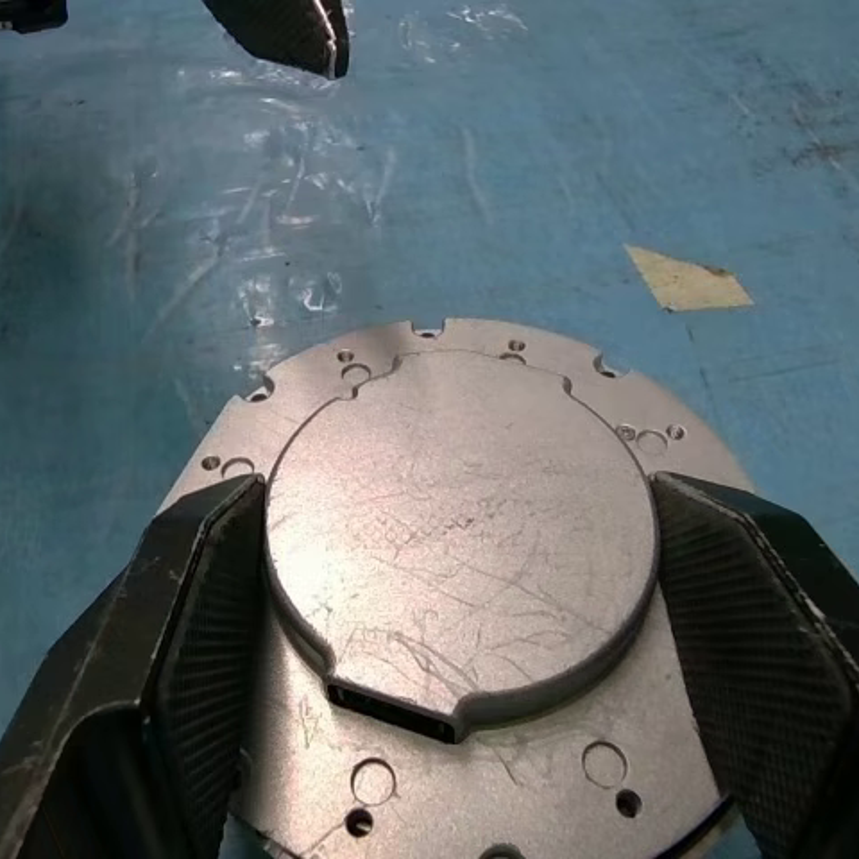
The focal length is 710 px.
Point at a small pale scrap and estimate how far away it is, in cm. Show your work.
Pixel: (680, 285)
Edge pixels: (643, 276), (752, 304)
Apparent span = sqrt((752 - 643)**2 + (304 - 276)**2) = 113 px
Actual span ~ 2.9 cm
Depth = focal length * actual span / apparent span = 710 * 2.9 / 113 = 18.2 cm
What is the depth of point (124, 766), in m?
0.06
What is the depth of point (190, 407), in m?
0.17
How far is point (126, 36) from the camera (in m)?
0.29
